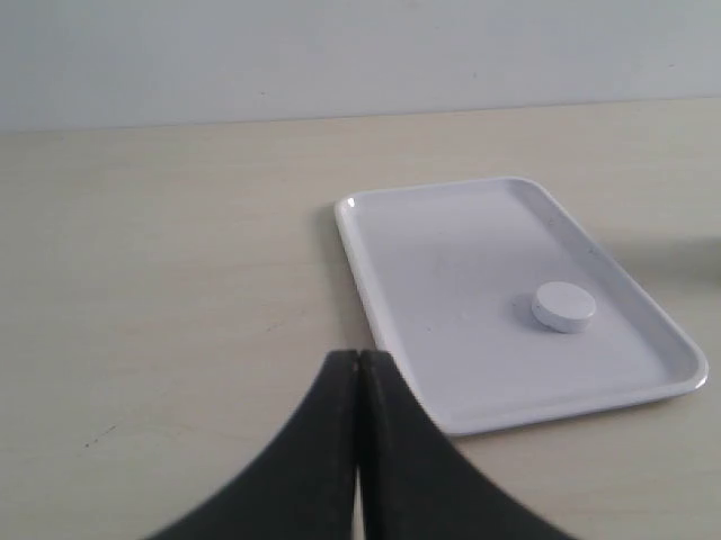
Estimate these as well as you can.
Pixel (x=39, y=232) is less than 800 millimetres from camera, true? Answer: yep
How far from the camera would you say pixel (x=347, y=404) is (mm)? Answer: 92
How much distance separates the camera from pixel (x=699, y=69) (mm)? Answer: 694
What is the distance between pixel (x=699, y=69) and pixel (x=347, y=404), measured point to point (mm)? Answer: 775
